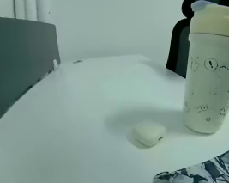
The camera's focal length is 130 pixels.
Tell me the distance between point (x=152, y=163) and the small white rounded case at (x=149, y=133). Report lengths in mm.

The distance separating point (x=152, y=163) and the small white rounded case at (x=149, y=133) is roughly 45 mm.

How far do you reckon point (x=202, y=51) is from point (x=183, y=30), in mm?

The estimated distance from point (x=183, y=30) to point (x=202, y=51) is 571 mm.

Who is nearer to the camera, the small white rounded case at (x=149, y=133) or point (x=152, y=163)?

When the small white rounded case at (x=149, y=133) and point (x=152, y=163) are compared by distance to the camera, the closer is point (x=152, y=163).

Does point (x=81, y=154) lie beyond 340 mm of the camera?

No

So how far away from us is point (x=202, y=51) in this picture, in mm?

Measured from the camera, point (x=202, y=51) is 139 mm away.

